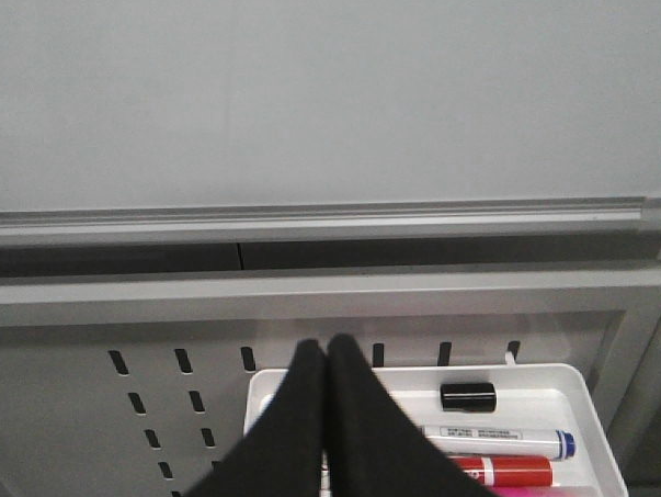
Determine whether the surface at x=392, y=371 is positioned at a distance of less than 20 centimetres from the camera. -> No.
Between the white tray at x=544, y=379 and the whiteboard at x=325, y=90, how far is it? Use a full sentence. -> In the real scene, the whiteboard at x=325, y=90 and the white tray at x=544, y=379 are separated by 23.8 centimetres, point to point.
Roughly how much farther back than the whiteboard at x=325, y=90 is the red marker at x=511, y=470? Use a full sentence. -> Measured from the camera, the red marker at x=511, y=470 sits behind the whiteboard at x=325, y=90 by 5.8 centimetres.
Which is farther out, the blue-capped marker at x=500, y=442 or the surface at x=525, y=11? Use a full sentence. -> Comparing the surface at x=525, y=11 and the blue-capped marker at x=500, y=442, the more distant object is the blue-capped marker at x=500, y=442.
